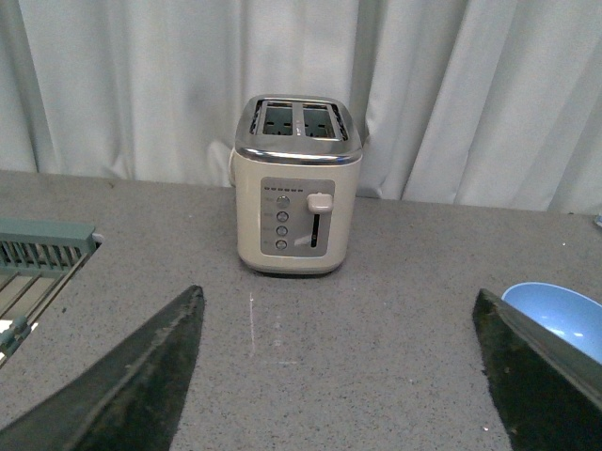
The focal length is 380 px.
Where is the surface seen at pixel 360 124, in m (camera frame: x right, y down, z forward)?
(0.106, -0.188, 0.662)

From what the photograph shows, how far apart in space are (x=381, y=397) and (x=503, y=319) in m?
0.326

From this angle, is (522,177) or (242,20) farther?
(522,177)

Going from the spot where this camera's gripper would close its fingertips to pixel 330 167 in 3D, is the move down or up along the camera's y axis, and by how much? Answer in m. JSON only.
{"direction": "up", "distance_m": 0.091}

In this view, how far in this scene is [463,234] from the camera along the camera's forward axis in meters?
0.640

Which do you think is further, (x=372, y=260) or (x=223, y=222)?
(x=223, y=222)

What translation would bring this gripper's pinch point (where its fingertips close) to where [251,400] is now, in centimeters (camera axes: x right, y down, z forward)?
(-5.6, 14.4, 26.1)

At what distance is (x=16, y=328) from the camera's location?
437mm

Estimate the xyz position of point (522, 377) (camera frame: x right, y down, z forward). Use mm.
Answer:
(47, 31, 79)

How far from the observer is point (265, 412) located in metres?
0.354

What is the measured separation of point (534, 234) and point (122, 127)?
77.1cm

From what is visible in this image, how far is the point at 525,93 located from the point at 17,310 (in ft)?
2.725

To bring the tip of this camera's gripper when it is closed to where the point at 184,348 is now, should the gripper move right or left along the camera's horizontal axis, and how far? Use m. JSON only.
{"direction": "left", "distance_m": 0.035}

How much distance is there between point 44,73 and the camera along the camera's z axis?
61.4 cm

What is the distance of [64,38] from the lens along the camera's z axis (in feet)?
1.938

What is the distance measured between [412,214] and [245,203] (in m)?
0.358

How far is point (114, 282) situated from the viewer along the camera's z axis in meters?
0.492

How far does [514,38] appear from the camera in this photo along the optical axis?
0.565 m

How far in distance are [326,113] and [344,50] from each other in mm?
125

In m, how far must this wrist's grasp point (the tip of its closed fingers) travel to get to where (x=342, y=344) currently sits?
0.346

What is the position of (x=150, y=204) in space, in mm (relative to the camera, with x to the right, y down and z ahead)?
(-265, -47, 663)

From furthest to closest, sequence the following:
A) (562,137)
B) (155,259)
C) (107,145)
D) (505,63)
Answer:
(107,145)
(562,137)
(505,63)
(155,259)

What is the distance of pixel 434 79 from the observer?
2.000 ft

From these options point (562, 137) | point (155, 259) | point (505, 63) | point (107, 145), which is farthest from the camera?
point (107, 145)

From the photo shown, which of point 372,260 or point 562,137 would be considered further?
point 562,137

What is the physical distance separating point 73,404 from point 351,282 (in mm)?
471

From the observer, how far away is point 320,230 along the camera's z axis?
0.461m
